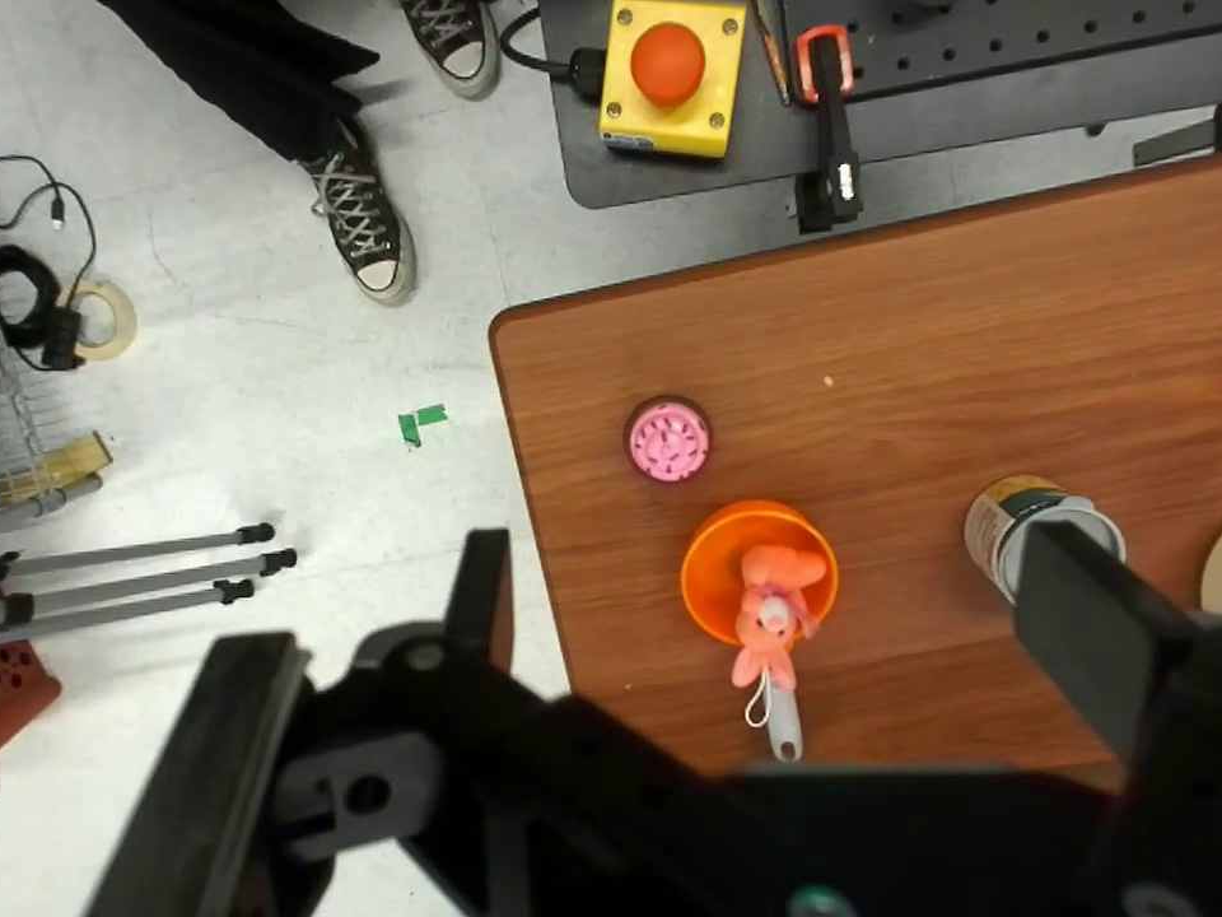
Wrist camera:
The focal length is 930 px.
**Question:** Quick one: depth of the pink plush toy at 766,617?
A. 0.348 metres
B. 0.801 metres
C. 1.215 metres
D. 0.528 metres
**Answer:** D. 0.528 metres

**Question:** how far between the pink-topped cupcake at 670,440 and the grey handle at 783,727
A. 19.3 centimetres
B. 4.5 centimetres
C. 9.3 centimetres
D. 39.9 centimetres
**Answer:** A. 19.3 centimetres

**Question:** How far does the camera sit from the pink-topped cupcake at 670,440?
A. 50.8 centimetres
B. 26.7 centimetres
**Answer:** A. 50.8 centimetres

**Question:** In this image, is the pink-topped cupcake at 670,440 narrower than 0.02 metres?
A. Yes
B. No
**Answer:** B. No

